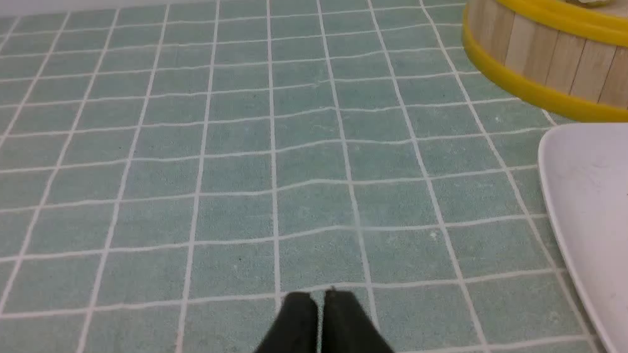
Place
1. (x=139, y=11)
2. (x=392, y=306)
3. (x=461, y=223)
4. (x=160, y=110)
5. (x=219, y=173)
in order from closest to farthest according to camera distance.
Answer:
(x=392, y=306)
(x=461, y=223)
(x=219, y=173)
(x=160, y=110)
(x=139, y=11)

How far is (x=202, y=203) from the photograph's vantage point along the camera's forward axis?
0.339 m

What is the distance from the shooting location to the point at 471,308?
275mm

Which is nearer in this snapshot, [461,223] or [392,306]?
[392,306]

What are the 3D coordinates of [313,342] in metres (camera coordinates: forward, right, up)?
(0.092, 0.000, -0.027)

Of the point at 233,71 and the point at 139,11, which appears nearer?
the point at 233,71

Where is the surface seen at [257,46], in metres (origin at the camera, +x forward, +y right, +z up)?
(0.486, -0.048, 0.111)

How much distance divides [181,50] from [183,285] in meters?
0.257

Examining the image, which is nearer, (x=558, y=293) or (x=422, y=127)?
(x=558, y=293)

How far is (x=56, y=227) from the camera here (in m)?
0.328

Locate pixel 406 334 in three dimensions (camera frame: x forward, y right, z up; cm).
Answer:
(26.5, 4.3, -7.4)

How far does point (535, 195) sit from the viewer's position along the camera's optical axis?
13.11 inches

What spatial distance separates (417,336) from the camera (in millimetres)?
264

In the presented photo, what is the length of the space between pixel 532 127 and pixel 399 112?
0.089 metres

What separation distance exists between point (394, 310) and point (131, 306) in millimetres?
131

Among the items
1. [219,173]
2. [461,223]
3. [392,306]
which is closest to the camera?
[392,306]

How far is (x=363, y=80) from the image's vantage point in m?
0.438

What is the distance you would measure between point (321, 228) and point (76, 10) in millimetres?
380

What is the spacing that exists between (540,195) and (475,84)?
0.406 ft

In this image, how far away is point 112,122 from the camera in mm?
407

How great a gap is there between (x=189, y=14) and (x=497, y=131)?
310 mm

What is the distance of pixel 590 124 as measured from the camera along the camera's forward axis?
34.2 cm

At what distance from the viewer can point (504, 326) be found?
267mm
